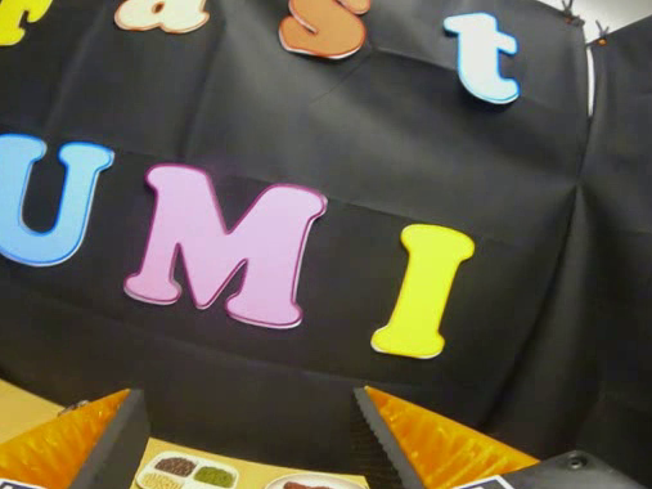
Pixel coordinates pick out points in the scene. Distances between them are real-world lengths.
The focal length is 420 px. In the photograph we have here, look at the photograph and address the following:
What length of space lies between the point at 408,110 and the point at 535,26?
0.516m

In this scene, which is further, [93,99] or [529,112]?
[529,112]

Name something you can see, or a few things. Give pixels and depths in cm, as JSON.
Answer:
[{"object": "white divided dish", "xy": [189, 481], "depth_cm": 56.2}]

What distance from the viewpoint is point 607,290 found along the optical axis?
2.540 feet

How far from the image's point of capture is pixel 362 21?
0.834 m

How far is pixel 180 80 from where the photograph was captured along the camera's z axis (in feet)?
2.598

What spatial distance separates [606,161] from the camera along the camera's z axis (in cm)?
81.5

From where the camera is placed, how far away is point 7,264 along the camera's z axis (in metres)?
0.742

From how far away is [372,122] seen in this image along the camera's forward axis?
32.48 inches

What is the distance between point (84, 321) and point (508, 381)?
0.946 meters

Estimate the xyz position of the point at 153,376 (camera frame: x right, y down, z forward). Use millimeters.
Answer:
(-339, 314, 767)

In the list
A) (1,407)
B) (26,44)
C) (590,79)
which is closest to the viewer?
(1,407)

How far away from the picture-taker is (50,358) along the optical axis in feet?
2.446

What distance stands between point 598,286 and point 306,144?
733 millimetres

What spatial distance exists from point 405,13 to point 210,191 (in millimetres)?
659

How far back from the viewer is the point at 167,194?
0.781 metres

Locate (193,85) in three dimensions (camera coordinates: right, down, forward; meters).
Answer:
(-0.269, -0.383, 0.794)

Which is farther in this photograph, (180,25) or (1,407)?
(180,25)
